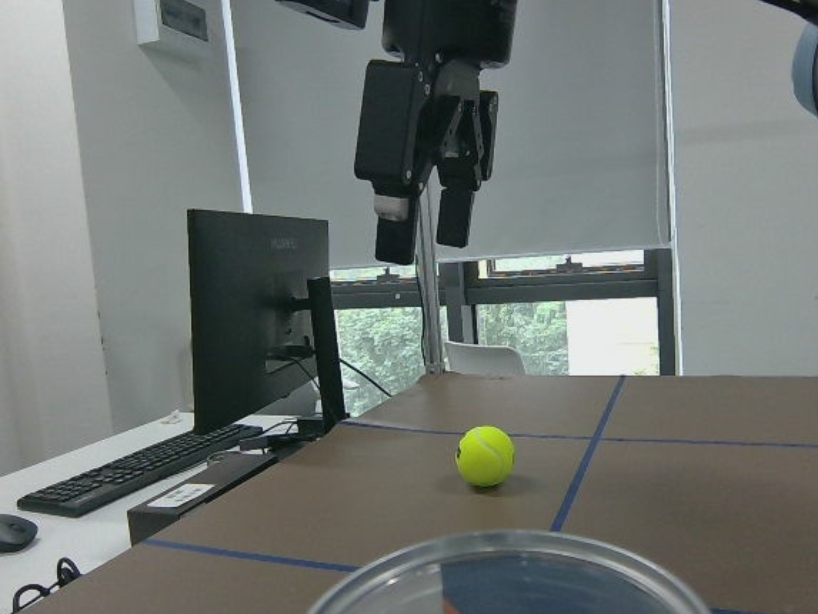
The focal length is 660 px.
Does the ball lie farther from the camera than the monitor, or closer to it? Closer
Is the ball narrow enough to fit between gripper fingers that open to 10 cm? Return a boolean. True
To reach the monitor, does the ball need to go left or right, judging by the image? Left
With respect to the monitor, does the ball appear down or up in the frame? Down
